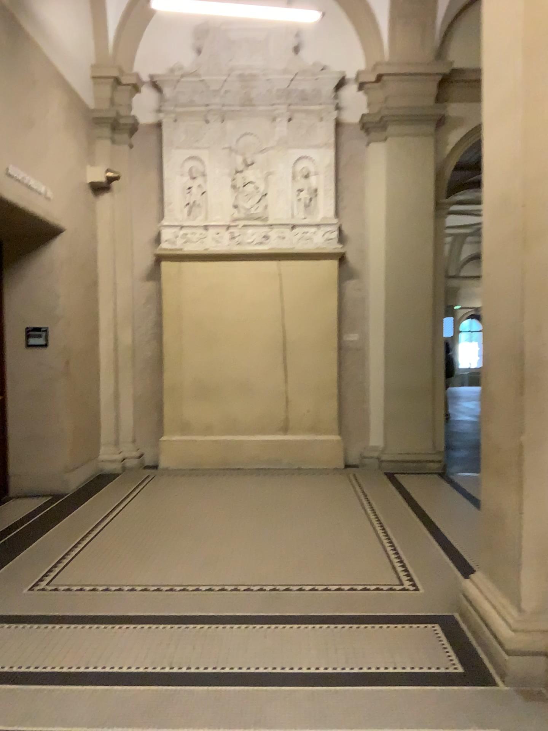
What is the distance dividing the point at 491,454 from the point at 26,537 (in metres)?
3.55

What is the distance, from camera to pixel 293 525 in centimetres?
496

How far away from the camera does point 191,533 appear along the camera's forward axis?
4.75m

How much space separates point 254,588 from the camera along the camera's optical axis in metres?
3.71

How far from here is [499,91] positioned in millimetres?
2855

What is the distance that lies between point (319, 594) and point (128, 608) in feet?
3.64

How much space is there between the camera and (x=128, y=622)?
129 inches

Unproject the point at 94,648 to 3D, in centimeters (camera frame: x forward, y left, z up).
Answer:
(301, 90, -141)

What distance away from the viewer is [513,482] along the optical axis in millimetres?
2783

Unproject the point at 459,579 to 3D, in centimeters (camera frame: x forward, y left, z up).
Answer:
(357, -108, -127)

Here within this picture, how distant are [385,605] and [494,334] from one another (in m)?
1.65

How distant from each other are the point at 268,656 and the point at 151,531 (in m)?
2.10

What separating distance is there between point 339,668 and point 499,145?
2.52 metres

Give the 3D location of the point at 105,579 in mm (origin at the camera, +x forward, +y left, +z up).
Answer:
(3861, 1078, -1375)

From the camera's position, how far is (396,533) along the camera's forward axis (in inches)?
183

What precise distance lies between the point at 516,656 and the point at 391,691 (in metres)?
0.59

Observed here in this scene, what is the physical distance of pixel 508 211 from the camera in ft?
9.04

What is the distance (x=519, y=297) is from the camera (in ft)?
9.07
